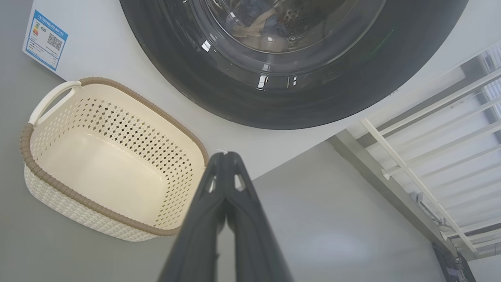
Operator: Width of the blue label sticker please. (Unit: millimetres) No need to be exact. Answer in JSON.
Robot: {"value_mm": 75}
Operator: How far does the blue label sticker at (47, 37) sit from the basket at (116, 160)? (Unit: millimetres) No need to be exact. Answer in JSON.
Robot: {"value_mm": 272}
